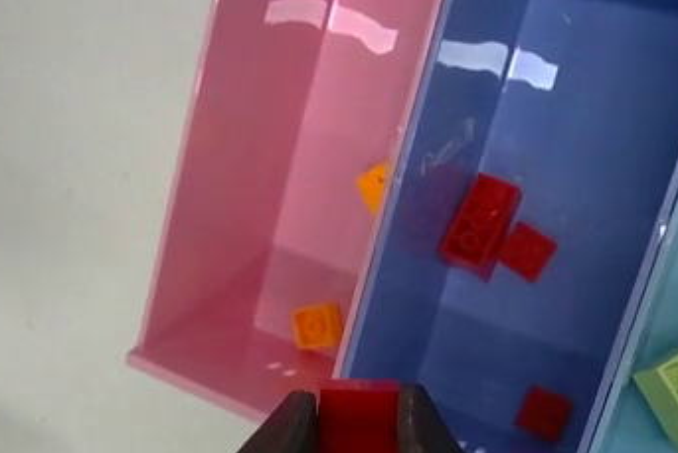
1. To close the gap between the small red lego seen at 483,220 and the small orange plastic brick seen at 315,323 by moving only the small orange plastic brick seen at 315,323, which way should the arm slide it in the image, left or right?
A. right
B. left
A
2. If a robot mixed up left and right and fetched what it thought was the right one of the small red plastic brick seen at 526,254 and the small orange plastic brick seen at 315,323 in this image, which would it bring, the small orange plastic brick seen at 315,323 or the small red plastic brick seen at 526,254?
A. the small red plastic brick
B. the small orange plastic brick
B
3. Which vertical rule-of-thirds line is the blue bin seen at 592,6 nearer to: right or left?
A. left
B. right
B
